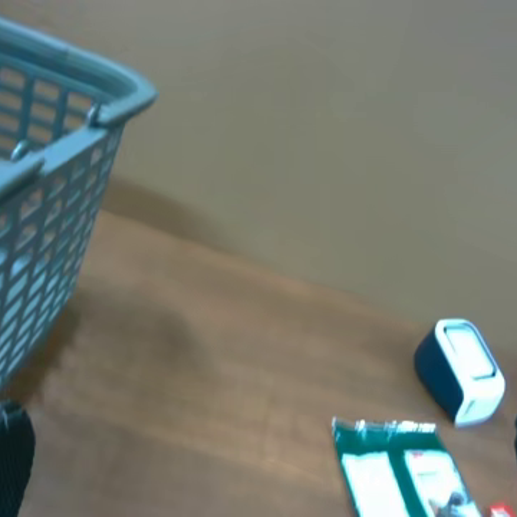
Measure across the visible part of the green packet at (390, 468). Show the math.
Real span ≈ 12.8 cm
Endpoints: (341, 468), (455, 468)
Span in the image = 455 - 341 = 114 px
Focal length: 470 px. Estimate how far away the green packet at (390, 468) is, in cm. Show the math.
Distance from the camera = focal length · real span / span in the image = 470 · 12.8 / 114 = 52.8 cm
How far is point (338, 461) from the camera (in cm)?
50.3
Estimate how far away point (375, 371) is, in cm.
65.7
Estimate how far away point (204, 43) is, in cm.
62.8
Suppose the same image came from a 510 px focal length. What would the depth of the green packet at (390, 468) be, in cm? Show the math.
Distance from the camera = focal length · real span / span in the image = 510 · 12.8 / 114 = 57.3 cm
